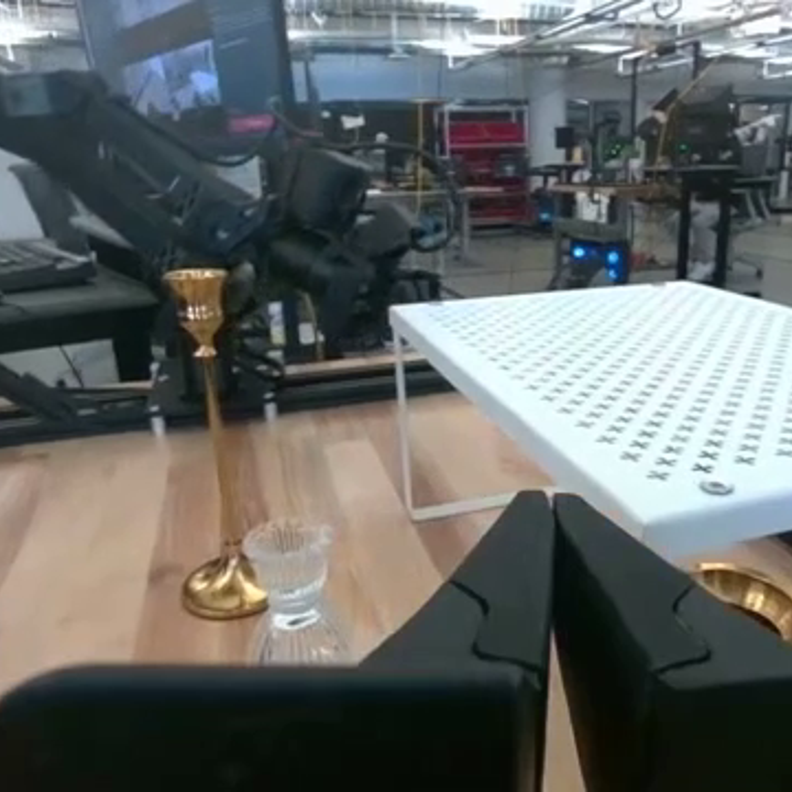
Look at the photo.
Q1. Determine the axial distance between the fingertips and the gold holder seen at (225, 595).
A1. 25.1 cm forward.

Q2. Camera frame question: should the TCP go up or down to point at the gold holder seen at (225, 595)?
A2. Down from the camera's view.

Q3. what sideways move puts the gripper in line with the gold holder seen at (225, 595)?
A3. 16.0 cm to the left, roughly.

